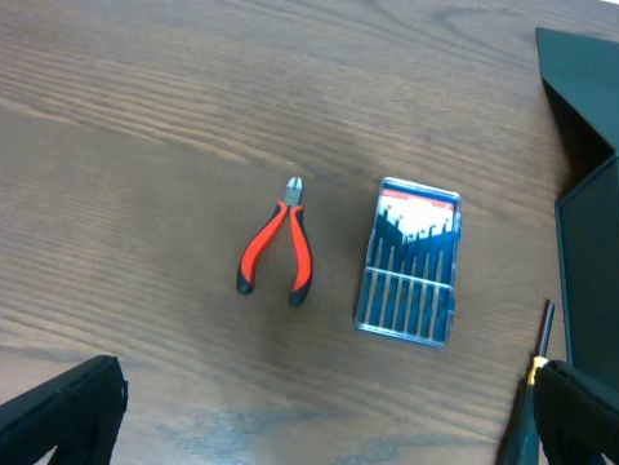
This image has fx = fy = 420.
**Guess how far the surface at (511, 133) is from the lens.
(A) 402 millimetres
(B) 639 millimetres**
A

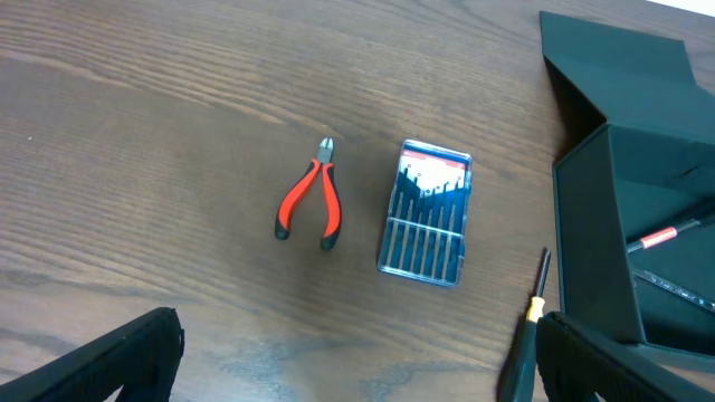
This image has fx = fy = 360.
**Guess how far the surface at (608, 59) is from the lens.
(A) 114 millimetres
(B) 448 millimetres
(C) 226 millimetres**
B

